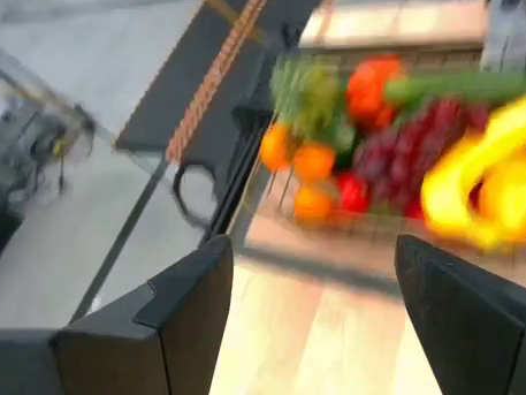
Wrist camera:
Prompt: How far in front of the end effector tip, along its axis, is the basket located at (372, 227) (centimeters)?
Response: 30.5 centimeters

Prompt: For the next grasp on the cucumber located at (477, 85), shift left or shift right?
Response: right

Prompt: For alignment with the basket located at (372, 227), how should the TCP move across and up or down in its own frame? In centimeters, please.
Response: right by 9.9 centimeters, then down by 13.5 centimeters

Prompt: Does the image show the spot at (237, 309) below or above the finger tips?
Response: below

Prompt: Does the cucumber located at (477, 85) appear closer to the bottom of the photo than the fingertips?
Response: no

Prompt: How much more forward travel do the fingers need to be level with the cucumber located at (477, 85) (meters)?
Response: 0.264 meters

